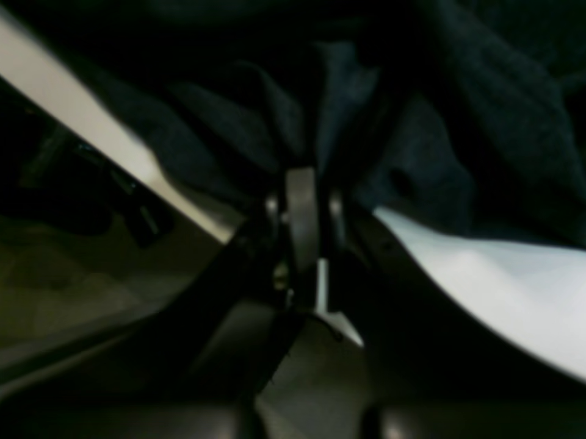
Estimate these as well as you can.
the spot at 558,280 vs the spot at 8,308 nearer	the spot at 558,280
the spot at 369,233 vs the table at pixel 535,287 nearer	the spot at 369,233
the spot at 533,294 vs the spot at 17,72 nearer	the spot at 533,294
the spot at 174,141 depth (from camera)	15.6cm
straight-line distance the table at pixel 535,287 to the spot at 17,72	28.2cm
